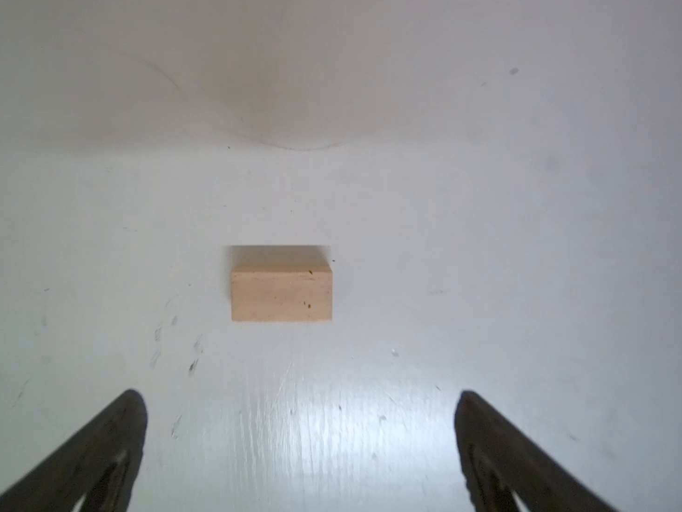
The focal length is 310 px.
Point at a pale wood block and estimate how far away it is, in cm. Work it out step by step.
Pixel: (275, 293)
Edge pixels: (231, 293), (332, 293)
Apparent span = 332 - 231 = 101 px
True span: about 5.7 cm
Depth = focal length * true span / apparent span = 310 * 5.7 / 101 = 17.5 cm
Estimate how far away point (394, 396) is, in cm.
19.8
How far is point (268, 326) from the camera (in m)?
0.193
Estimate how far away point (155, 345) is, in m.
0.194
